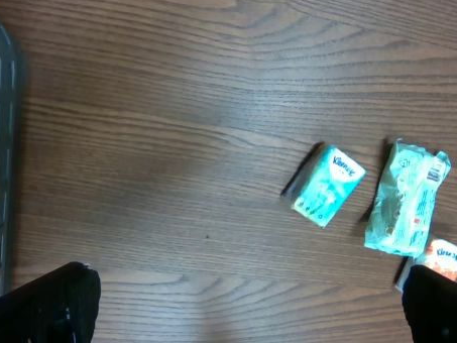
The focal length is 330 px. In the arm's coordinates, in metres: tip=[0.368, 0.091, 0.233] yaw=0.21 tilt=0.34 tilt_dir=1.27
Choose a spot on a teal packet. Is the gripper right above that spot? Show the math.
Teal packet: at (416, 170)
Going straight down, the gripper lands at: (207, 156)
Error right in the picture: about 0.217 m
Error up in the picture: about -0.015 m
Picture right, in the arm's axes = (cos(yaw), sin(yaw)) = (cos(0.21), sin(0.21)) = (0.978, 0.208)
Picture up, in the arm's axes = (-sin(yaw), cos(yaw)) = (-0.208, 0.978)
Move = error right * picture right + error up * picture up = 0.217 * (0.978, 0.208) + (-0.015) * (-0.208, 0.978) = (0.215, 0.030) m
Goal = tip + move = (0.368, 0.091) + (0.215, 0.030) = (0.583, 0.121) m
Length of the move = sqrt(0.215^2 + 0.030^2) = 0.217 m
Lined up (within 0.02 m)? 0.217 >= 0.02, so no
